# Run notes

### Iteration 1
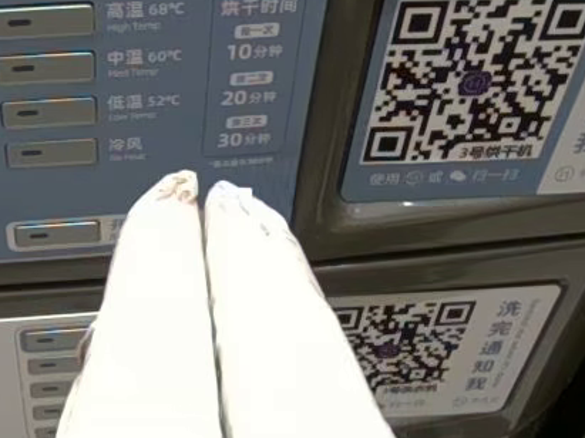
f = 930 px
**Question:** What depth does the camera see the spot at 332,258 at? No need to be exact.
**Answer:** 0.35 m


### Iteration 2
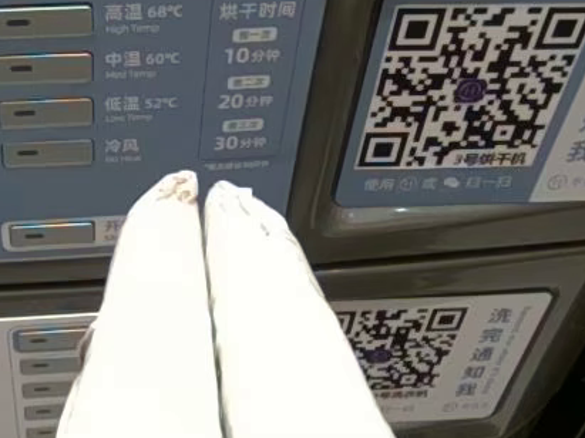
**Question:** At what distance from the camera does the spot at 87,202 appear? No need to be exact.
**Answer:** 0.29 m

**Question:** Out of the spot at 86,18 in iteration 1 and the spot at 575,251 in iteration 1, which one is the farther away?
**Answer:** The spot at 575,251 in iteration 1

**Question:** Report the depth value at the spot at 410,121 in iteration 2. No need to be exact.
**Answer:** 0.31 m

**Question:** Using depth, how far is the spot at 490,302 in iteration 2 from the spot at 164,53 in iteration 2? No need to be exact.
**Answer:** 0.19 m

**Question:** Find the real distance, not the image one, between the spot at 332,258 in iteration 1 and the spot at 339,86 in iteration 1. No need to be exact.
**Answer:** 0.08 m

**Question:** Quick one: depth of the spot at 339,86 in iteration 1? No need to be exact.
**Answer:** 0.29 m

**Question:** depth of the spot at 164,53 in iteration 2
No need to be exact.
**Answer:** 0.26 m

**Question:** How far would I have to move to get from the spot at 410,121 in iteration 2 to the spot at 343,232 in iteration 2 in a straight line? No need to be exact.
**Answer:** 0.05 m

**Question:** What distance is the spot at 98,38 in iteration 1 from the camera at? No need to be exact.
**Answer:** 0.25 m

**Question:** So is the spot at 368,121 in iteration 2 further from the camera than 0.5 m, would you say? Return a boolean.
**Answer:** False

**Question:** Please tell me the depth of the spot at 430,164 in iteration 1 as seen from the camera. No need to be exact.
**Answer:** 0.33 m

